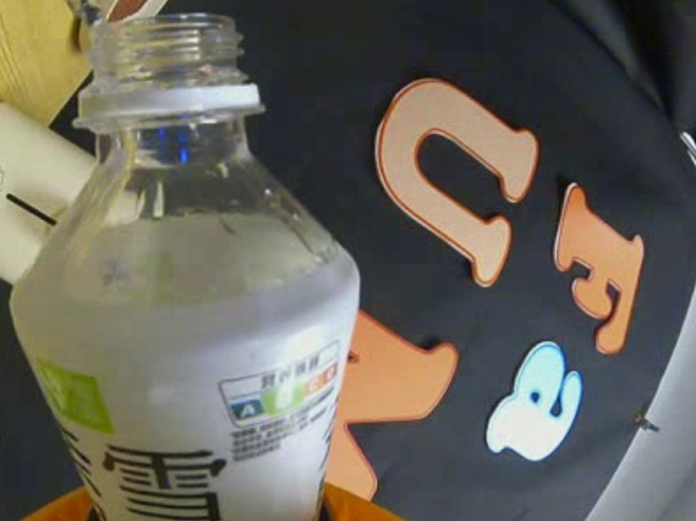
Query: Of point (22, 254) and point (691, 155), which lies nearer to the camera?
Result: Point (22, 254).
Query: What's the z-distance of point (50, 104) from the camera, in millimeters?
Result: Approx. 510 mm.
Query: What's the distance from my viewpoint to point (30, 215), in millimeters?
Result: Approx. 359 mm.
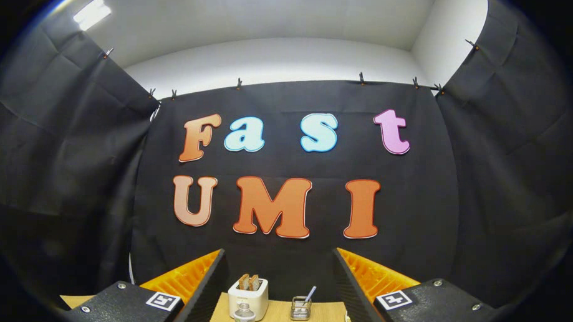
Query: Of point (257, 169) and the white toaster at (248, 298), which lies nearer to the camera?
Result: The white toaster at (248, 298).
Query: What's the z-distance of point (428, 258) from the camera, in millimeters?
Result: Approx. 654 mm.
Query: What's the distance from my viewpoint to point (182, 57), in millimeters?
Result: Approx. 2252 mm.
